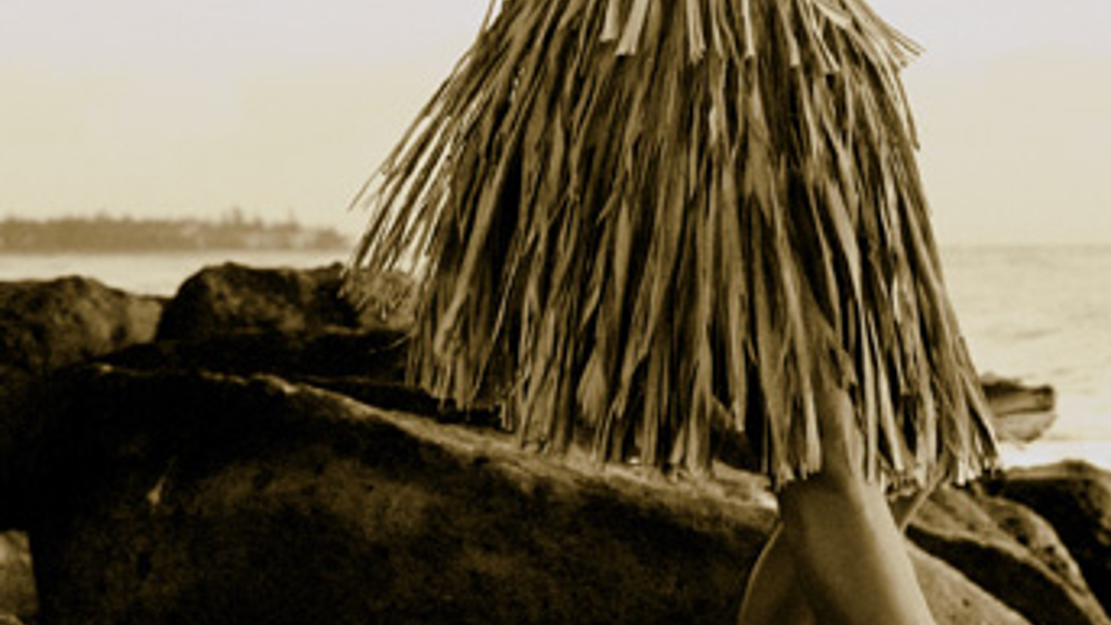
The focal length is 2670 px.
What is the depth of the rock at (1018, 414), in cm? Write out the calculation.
Endpoints: (985, 403), (1057, 403)
True size ≈ 23.2 cm
Size in pixels = 1057 − 985 = 72 px
Distance = focal length × true size ÷ size in pixels = 2670 × 23.2 ÷ 72 = 860.3 cm
